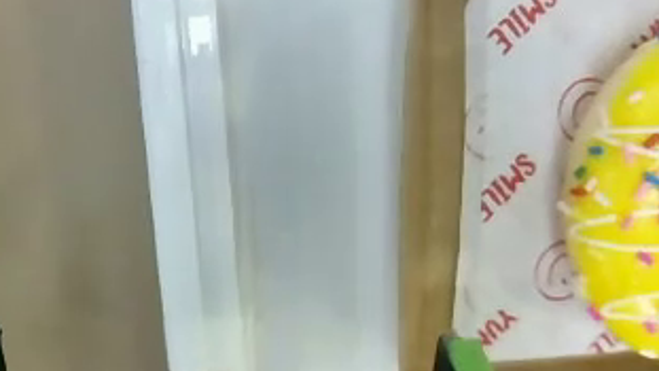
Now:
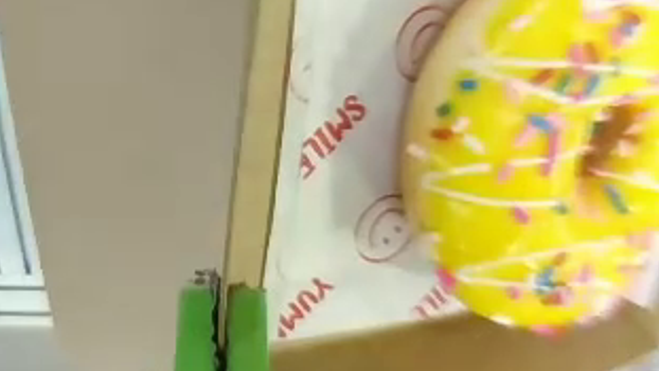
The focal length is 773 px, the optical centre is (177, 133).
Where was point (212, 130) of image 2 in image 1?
out of view
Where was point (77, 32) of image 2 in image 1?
out of view
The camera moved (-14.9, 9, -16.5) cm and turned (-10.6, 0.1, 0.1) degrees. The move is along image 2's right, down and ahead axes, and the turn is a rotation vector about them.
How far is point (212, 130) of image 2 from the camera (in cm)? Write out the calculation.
Same point in image 1: out of view, so can't triangulate
Depth by eye ~ 43.7 cm
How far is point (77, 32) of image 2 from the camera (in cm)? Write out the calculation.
Same point in image 1: out of view, so can't triangulate
Depth by eye ~ 42.0 cm
